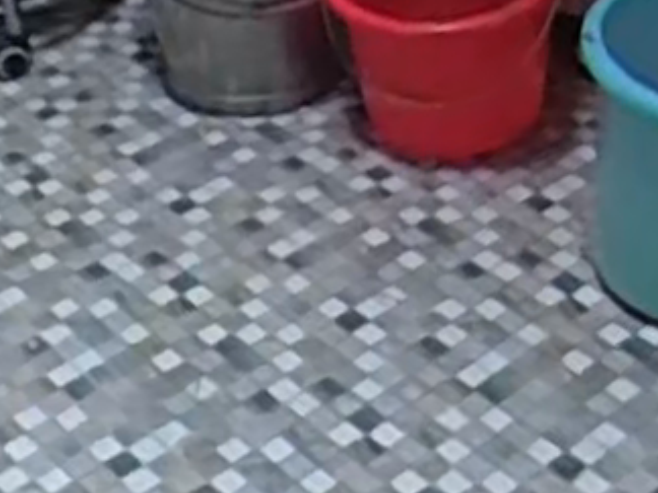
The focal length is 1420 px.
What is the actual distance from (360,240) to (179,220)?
0.689ft

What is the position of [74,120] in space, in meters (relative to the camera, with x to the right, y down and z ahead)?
(-0.324, -0.160, 1.805)

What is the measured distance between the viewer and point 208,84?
1807mm

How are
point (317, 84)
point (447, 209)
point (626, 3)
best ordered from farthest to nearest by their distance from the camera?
point (317, 84) > point (447, 209) > point (626, 3)

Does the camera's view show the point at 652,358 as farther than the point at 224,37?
No

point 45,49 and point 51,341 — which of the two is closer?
point 51,341

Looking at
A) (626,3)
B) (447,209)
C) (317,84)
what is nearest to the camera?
(626,3)

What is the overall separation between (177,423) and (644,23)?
609 millimetres

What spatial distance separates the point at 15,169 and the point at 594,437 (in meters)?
0.791

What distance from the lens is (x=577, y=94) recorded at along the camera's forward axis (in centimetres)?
172.6

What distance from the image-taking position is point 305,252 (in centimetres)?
158.8

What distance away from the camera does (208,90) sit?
71.31 inches

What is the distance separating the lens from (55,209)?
65.32 inches

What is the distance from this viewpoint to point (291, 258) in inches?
62.45

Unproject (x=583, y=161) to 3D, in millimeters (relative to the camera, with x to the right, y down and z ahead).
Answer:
(306, -102, 1718)

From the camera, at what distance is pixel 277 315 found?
4.954 feet

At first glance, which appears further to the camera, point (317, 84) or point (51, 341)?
point (317, 84)

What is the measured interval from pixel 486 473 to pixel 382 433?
110 mm

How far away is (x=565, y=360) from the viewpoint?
1.427 metres

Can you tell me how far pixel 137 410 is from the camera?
4.599 ft

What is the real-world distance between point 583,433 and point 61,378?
0.524m

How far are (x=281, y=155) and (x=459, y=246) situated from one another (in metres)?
0.271

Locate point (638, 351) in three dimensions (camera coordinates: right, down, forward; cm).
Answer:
(31.1, 10.6, 143.2)
